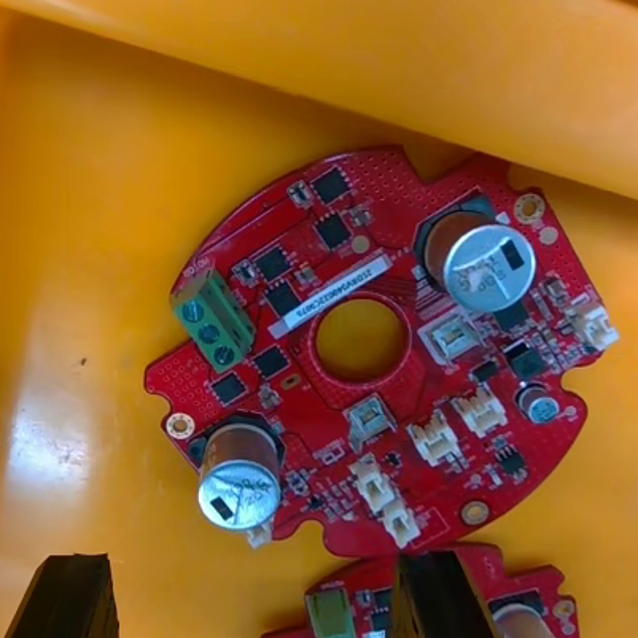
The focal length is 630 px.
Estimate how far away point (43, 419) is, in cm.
13.8
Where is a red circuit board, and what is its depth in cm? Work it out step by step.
Position in the image: (382, 206)
Edges: (187, 457), (571, 248)
Span in pixels = sqrt((571 - 187)^2 + (457 - 248)^2) = 437 px
Physical span: about 9.1 cm
Depth = focal length * physical span / span in pixels = 630 * 9.1 / 437 = 13.1 cm
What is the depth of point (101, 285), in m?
0.126
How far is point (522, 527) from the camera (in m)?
0.165
